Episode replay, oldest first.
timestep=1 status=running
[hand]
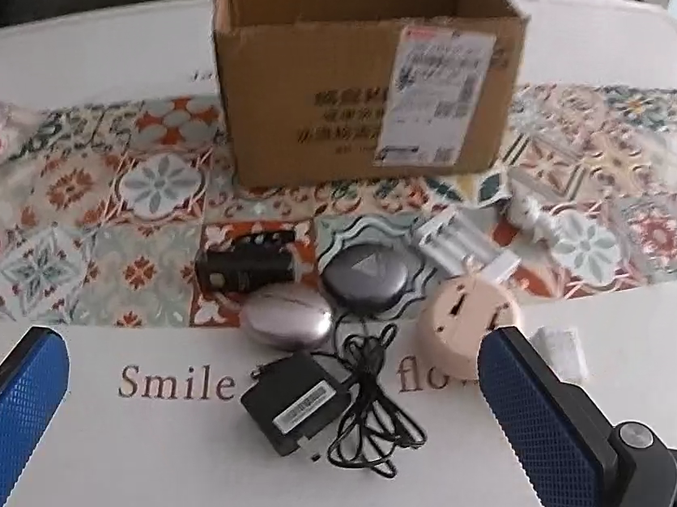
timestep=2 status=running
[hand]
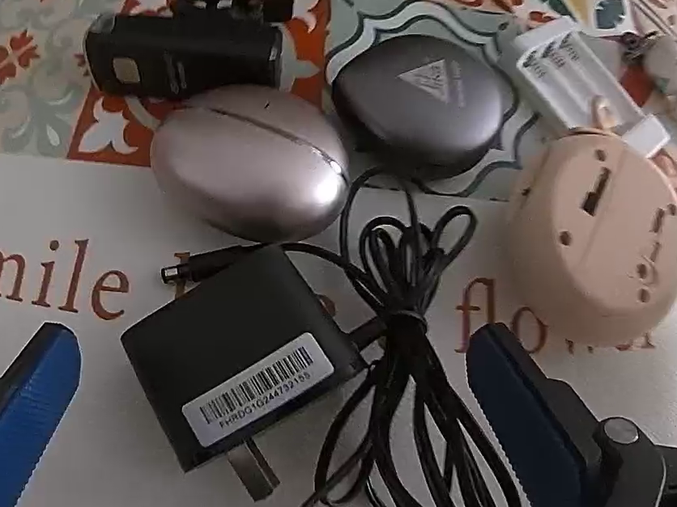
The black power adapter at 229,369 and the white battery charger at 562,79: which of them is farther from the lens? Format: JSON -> {"value": "white battery charger"}
